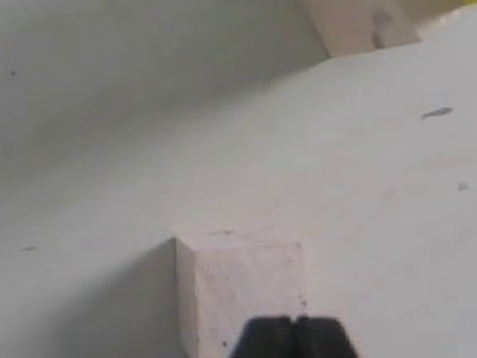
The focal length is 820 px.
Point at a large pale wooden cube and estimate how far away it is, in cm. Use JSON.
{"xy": [234, 279], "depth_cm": 27.3}
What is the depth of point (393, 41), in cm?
26.0
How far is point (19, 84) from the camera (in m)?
0.287
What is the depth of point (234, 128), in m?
0.309
